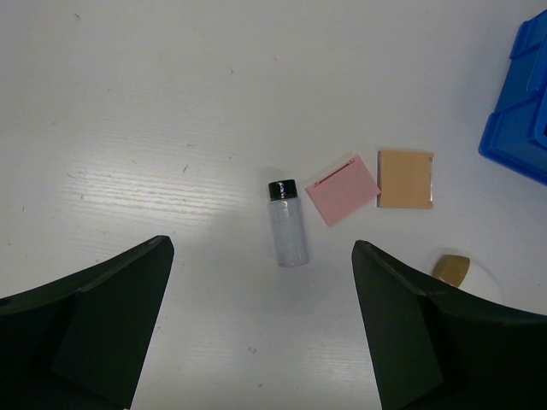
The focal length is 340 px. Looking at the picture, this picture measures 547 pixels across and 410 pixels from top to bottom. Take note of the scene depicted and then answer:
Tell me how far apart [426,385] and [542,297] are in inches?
18.27

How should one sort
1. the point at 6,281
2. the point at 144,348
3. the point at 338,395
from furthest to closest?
the point at 338,395 > the point at 6,281 > the point at 144,348

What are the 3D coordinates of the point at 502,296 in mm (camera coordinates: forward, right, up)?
(412, 284, -110)

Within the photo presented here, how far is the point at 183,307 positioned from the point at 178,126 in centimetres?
19.3

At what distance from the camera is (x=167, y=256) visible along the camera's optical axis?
0.145m

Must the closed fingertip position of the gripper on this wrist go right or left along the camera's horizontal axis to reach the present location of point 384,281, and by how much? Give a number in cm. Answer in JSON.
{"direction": "right", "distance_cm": 4.3}

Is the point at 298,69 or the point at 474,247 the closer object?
the point at 298,69

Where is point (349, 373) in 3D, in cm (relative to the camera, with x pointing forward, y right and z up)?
(38.2, 8.6, -19.0)

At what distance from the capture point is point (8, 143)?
0.334 m

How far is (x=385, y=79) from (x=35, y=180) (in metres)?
0.400

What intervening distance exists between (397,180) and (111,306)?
35.6cm

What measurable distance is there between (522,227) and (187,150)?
422 millimetres

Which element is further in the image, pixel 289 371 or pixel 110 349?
pixel 289 371

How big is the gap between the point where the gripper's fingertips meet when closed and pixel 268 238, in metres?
0.223

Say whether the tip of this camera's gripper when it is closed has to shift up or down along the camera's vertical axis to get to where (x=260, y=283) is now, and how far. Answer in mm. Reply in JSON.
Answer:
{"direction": "down", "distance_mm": 66}

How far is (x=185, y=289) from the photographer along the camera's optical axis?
0.357 metres

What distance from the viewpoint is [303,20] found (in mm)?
386

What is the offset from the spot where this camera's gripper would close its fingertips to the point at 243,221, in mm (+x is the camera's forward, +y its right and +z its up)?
(218, -27, 2)

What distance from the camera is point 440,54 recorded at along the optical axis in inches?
16.20

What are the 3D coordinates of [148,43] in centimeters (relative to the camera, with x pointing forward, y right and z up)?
(35.8, -13.5, 17.7)

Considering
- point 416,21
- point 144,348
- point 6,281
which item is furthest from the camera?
point 416,21

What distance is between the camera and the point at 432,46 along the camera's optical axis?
0.410 metres

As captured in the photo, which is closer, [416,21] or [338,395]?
[338,395]

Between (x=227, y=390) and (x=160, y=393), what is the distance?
0.071 m

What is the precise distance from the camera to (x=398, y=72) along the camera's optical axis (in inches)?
15.81

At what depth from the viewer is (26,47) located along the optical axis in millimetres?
339

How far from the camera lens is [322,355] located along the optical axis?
37.7 centimetres
